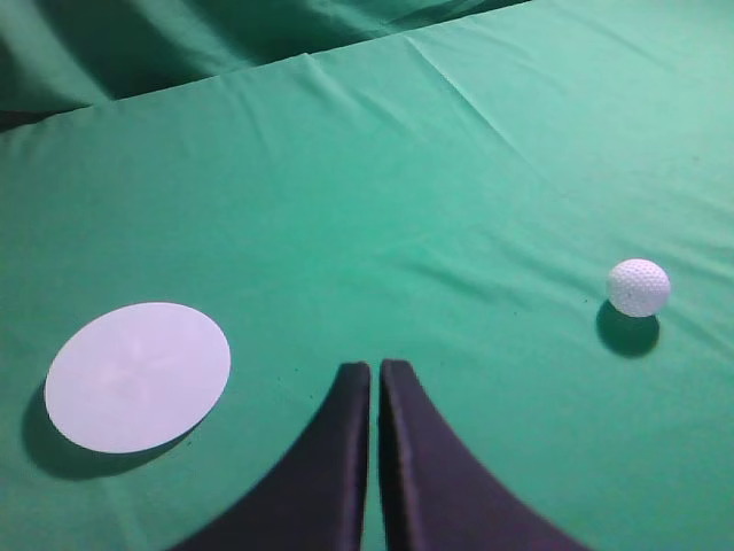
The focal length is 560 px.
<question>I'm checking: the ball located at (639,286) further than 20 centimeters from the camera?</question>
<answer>yes</answer>
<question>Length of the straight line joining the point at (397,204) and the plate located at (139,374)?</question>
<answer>Between the point at (397,204) and the plate located at (139,374), the distance is 25.1 centimeters.</answer>
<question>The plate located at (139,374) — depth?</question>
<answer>Relative to the camera, the plate located at (139,374) sits at a depth of 38.6 centimeters.</answer>
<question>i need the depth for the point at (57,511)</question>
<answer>From the look of it, the point at (57,511) is 33.4 centimeters from the camera.</answer>
